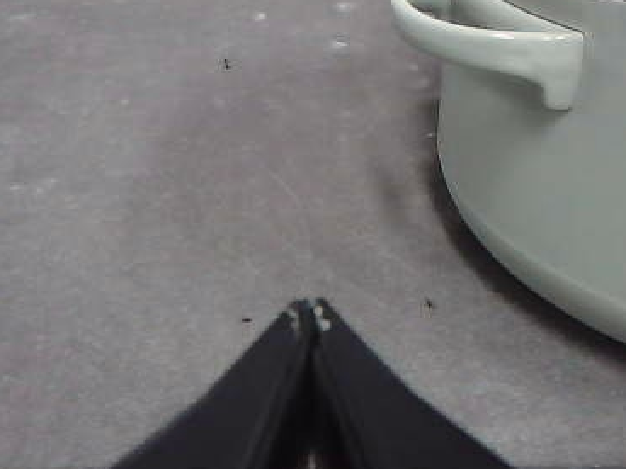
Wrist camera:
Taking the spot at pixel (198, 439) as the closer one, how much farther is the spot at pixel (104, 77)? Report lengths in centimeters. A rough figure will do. 41cm
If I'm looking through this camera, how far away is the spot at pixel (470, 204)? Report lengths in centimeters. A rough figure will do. 30cm
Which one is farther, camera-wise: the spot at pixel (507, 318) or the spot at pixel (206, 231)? the spot at pixel (206, 231)
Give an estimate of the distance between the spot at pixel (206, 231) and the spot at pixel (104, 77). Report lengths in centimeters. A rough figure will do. 20cm
